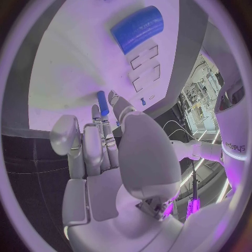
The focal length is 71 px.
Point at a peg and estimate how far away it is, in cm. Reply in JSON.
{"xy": [102, 103], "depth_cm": 12.8}
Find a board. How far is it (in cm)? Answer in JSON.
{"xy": [68, 68], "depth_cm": 7.5}
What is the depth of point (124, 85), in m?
0.159
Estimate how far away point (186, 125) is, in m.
0.609
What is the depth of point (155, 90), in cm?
23.1
